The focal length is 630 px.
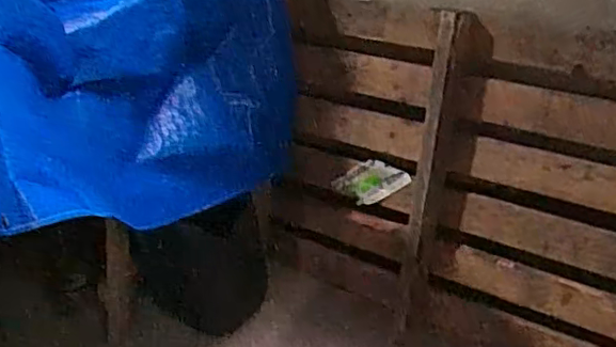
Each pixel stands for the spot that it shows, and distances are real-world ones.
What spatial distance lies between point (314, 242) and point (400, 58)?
0.500 metres

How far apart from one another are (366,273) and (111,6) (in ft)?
2.674

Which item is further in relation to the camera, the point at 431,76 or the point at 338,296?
the point at 338,296

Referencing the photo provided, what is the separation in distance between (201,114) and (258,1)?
0.251 meters

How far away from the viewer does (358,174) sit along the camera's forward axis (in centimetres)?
143.4

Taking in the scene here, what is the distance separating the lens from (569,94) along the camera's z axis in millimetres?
1185

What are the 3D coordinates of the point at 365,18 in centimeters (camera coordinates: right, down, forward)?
(12.0, -32.2, 130.2)

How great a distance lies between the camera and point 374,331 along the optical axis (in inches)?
57.29

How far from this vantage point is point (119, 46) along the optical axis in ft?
3.583

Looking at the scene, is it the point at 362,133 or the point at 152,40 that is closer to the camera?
the point at 152,40

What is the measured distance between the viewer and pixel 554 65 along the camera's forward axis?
3.803 ft

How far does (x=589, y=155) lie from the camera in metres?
1.181

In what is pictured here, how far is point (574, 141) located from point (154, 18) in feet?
2.688

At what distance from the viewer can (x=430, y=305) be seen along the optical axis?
1.424 meters

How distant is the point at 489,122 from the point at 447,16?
9.19 inches

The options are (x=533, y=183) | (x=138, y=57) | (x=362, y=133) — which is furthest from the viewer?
(x=362, y=133)

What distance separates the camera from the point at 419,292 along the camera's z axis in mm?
1432

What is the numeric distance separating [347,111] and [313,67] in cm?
13.2

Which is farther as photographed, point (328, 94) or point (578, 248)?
point (328, 94)

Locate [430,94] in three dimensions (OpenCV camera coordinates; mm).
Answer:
(255, -164, 1301)

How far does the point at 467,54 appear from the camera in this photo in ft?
4.035

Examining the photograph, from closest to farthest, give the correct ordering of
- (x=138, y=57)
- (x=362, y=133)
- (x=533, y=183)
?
(x=138, y=57)
(x=533, y=183)
(x=362, y=133)

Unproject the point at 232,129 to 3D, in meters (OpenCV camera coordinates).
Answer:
(-0.159, -0.092, 1.311)
